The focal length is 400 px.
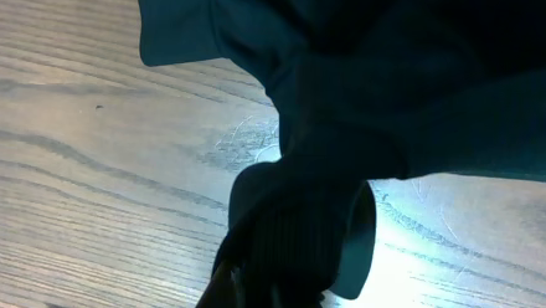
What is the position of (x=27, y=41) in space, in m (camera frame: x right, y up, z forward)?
(-0.183, 0.084, 0.288)

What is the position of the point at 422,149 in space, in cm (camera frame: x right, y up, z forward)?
(8.6, 0.3, 23.5)

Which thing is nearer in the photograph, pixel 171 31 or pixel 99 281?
pixel 171 31

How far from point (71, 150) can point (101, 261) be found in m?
0.093

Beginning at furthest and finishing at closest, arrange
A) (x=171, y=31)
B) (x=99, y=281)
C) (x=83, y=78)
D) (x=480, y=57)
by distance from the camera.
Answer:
(x=99, y=281), (x=83, y=78), (x=171, y=31), (x=480, y=57)

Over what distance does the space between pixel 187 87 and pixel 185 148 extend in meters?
0.044

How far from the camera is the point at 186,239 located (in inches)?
12.05

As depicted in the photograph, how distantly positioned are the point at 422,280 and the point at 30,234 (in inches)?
12.16

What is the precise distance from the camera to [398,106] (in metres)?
0.231

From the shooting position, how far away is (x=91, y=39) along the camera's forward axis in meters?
0.279

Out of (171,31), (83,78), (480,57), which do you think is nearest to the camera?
(480,57)

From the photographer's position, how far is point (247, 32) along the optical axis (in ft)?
0.814

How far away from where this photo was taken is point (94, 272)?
0.330 m

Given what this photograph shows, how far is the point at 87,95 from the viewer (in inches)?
11.44

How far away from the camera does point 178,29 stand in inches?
10.24

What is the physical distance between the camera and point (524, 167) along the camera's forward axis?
234 mm

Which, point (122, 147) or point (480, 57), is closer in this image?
point (480, 57)

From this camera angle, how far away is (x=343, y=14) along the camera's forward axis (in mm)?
235

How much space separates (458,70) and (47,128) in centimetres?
29.0

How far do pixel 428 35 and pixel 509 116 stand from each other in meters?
0.062

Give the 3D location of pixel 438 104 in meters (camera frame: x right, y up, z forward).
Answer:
(0.093, 0.028, 0.228)

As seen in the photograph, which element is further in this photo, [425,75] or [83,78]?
[83,78]

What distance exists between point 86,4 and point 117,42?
3.5cm
